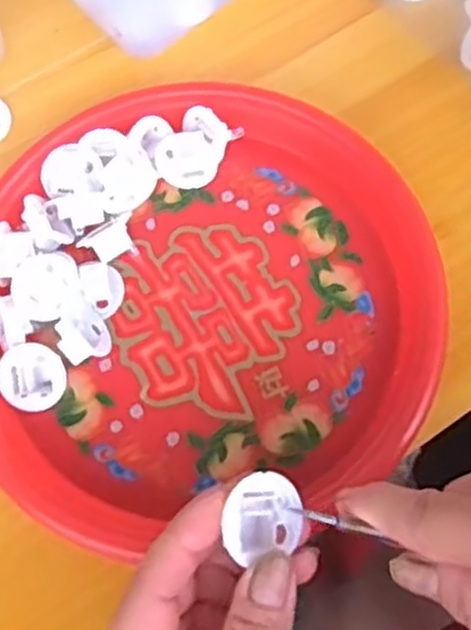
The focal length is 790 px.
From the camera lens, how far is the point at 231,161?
16.93 inches

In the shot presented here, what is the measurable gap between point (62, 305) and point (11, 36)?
7.41 inches

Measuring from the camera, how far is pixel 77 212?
413 mm

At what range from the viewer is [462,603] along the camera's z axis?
0.871 ft

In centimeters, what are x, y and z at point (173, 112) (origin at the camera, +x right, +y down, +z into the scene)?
(-3.5, -11.2, 42.5)

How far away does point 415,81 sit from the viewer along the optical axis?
43.8 cm

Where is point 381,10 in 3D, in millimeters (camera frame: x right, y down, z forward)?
(88, -183, 457)

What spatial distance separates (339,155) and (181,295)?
0.11 meters

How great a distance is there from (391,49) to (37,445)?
0.958ft

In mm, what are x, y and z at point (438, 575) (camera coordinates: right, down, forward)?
(68, 86, 272)

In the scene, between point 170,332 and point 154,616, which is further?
point 170,332

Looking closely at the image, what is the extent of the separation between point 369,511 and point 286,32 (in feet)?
0.97

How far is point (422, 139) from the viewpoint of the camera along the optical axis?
425 millimetres

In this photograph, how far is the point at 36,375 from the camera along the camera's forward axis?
0.39m

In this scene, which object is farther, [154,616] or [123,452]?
[123,452]

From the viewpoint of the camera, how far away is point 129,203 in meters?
0.42

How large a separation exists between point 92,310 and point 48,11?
0.20 m

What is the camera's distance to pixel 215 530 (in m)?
0.28

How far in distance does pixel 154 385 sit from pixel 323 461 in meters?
0.09

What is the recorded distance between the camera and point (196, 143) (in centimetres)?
41.9

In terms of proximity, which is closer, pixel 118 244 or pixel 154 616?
pixel 154 616
